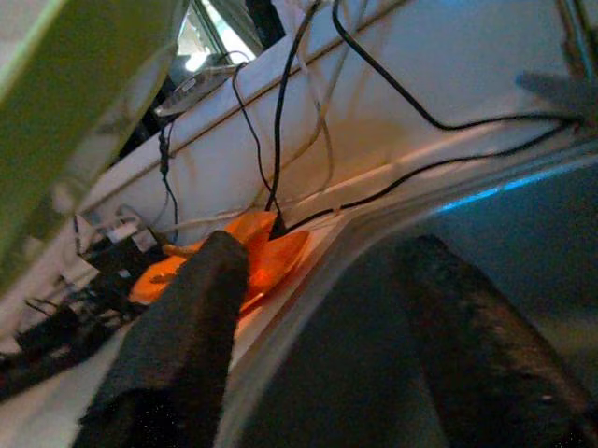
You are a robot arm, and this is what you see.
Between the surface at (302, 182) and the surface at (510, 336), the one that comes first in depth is the surface at (510, 336).
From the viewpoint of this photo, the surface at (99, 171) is 13.6 centimeters away.
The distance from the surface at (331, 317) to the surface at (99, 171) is 24.1 centimeters.
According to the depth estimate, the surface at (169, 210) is 71.4 centimeters from the camera.
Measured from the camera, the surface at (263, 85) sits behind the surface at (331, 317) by 17.6 centimeters.
